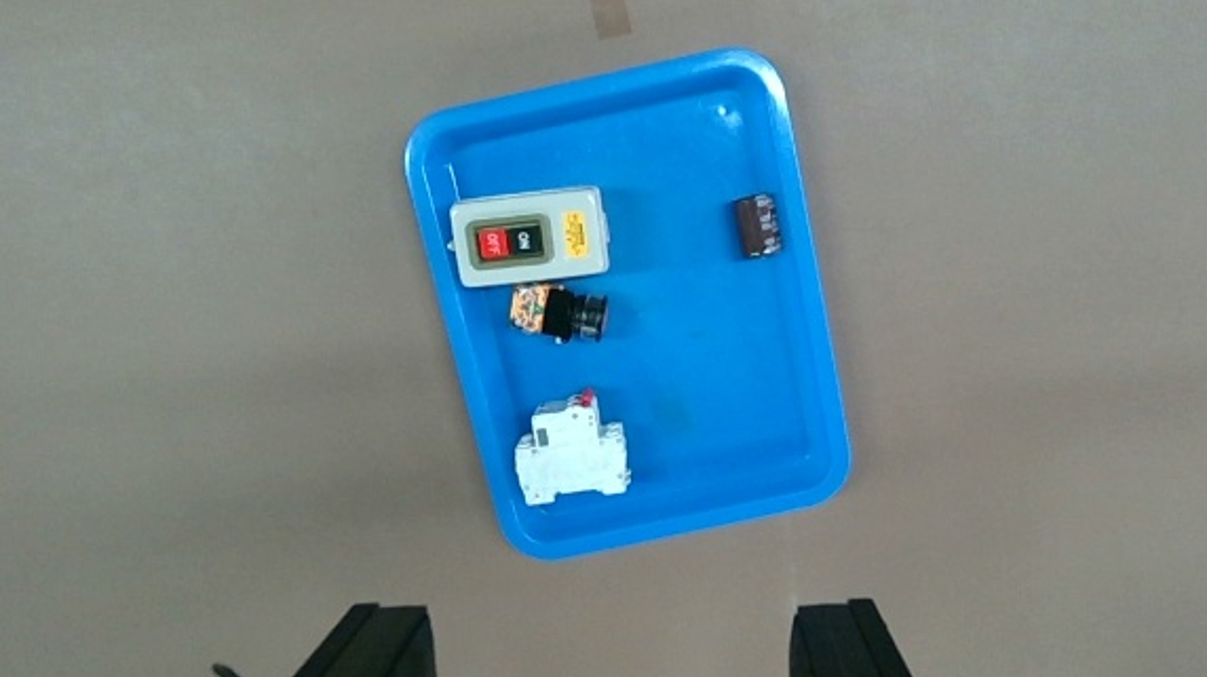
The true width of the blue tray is 0.261 meters.
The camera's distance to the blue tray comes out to 0.615 meters.
